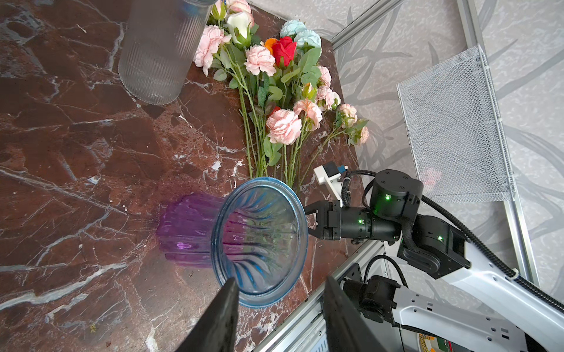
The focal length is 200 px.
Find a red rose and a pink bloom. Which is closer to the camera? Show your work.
Red rose: at (283, 48), depth: about 44.8 cm
Pink bloom: at (283, 122), depth: about 40.1 cm
Compare the depths: 40.1 < 44.8
Closer to the camera: pink bloom
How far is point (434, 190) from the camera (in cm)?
57.9
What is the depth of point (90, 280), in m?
0.251
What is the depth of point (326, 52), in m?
0.738
